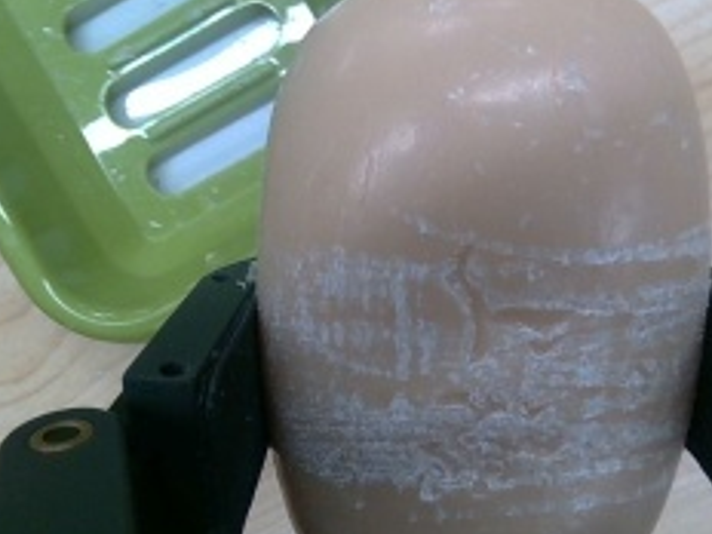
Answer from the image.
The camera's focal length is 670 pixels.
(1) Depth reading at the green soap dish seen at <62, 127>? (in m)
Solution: ~0.155 meters
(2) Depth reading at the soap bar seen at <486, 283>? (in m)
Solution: ~0.064 meters
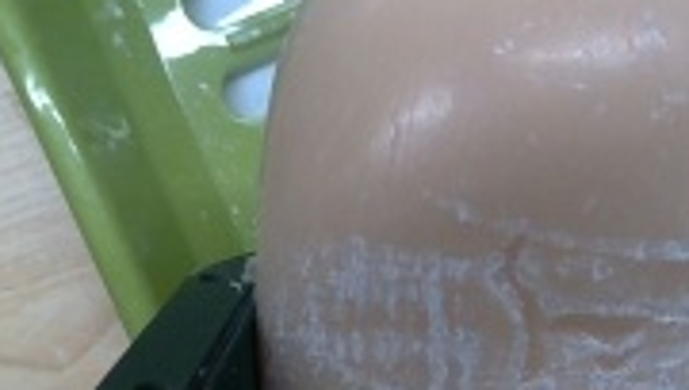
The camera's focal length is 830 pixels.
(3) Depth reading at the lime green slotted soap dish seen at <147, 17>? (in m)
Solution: ~0.163 meters
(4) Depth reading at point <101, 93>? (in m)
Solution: ~0.153 meters
